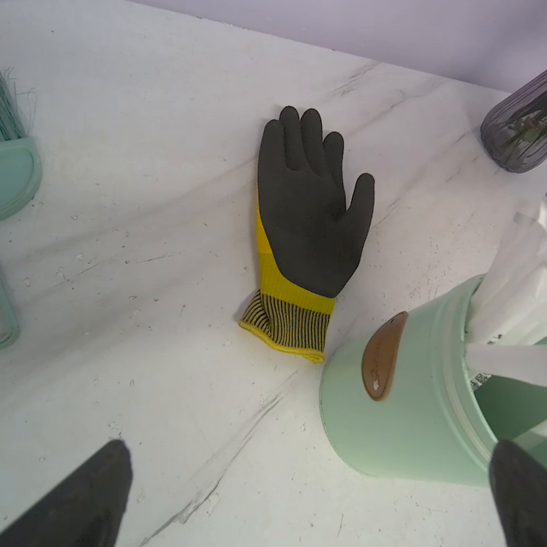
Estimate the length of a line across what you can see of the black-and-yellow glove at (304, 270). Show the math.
Physical size ≈ 21.9 cm
Opposite edges: (295, 353), (322, 129)
Apparent size = sqrt((322 - 295)^2 + (353 - 129)^2) = 226 px
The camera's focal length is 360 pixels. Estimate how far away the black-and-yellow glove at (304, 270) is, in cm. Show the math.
Depth = focal length * physical size / apparent size = 360 * 21.9 / 226 = 34.9 cm
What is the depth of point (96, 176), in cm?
28.5
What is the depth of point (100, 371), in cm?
23.7
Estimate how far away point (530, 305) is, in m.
0.133
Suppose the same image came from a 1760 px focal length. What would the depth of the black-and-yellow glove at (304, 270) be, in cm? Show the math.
Depth = focal length * physical size / apparent size = 1760 * 21.9 / 226 = 170.5 cm
